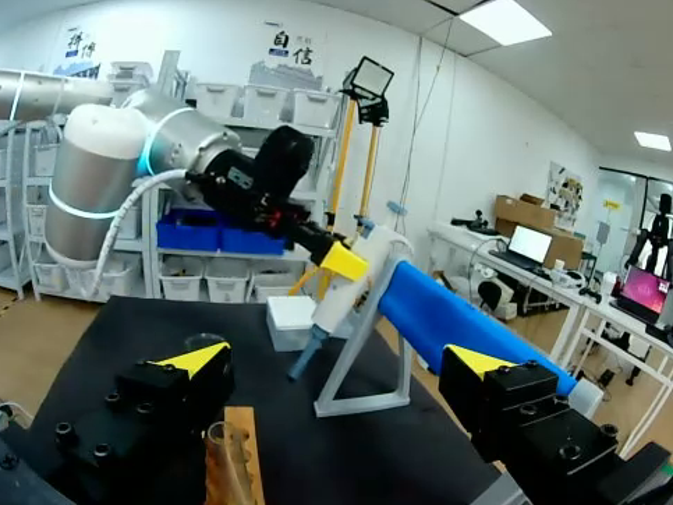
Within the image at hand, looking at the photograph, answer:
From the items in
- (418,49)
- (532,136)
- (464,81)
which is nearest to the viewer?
(418,49)

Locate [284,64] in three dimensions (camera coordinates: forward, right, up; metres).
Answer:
(2.007, -0.421, 1.512)

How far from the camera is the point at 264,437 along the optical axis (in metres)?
0.35

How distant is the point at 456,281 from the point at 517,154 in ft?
5.96

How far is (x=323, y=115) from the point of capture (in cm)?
174.7

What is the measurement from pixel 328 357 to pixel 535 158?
3907 millimetres

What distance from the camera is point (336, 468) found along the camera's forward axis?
320mm

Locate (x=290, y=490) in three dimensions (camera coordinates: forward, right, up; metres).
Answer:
(0.275, -0.058, -0.296)

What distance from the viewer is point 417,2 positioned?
164.1cm

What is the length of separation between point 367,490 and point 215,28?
276.2 centimetres

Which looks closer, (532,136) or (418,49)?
(418,49)

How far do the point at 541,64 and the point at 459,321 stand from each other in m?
3.23

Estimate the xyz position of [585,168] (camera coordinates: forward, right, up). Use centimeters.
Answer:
(354.5, 429.6, 142.2)

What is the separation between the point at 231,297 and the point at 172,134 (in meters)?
1.86

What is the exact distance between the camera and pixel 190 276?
6.131 feet

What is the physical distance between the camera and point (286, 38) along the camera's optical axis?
1.93 m

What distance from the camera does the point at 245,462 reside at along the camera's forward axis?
23.4cm

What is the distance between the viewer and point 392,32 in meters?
2.15

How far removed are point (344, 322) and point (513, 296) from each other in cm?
281.9

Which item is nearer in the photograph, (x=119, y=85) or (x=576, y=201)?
(x=119, y=85)

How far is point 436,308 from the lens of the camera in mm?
275

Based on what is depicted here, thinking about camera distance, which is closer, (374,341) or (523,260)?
(374,341)

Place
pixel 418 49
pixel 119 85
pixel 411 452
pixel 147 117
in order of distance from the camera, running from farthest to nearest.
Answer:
pixel 418 49, pixel 119 85, pixel 411 452, pixel 147 117
